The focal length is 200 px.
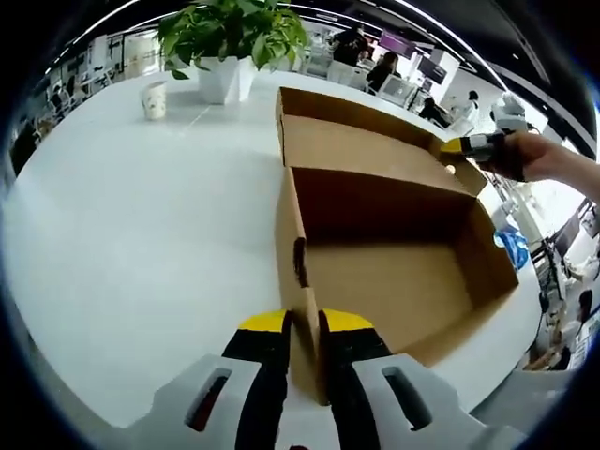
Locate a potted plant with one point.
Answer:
(229,37)

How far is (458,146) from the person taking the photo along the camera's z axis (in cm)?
23.7

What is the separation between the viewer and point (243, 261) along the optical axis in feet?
0.609

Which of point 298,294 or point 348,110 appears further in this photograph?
point 348,110

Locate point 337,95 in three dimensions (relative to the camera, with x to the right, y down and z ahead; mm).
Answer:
(112, -483, 628)

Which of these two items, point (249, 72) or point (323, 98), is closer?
point (323, 98)

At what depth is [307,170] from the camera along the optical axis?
0.144 m

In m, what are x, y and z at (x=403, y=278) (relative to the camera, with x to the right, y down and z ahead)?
(0.107, 0.062, 0.196)

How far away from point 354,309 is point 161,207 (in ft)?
0.799

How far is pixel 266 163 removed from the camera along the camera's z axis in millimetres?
281

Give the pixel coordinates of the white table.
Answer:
[122,217]

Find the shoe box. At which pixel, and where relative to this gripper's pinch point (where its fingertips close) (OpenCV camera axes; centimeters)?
(393, 272), offset (9.7, 0.3, 7.4)

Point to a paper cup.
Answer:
[153, 98]

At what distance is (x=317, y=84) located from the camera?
675 millimetres

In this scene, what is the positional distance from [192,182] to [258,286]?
16.4 cm

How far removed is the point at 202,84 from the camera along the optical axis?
1.097 ft

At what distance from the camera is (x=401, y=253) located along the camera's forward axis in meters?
0.217

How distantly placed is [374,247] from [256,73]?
84.3cm

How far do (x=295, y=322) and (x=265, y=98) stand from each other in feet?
1.749

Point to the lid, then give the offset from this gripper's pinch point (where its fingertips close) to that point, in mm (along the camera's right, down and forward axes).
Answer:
[360, 141], offset (72, -158, 114)

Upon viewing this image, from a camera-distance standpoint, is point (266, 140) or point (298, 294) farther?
point (266, 140)

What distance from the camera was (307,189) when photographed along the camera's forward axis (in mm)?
159
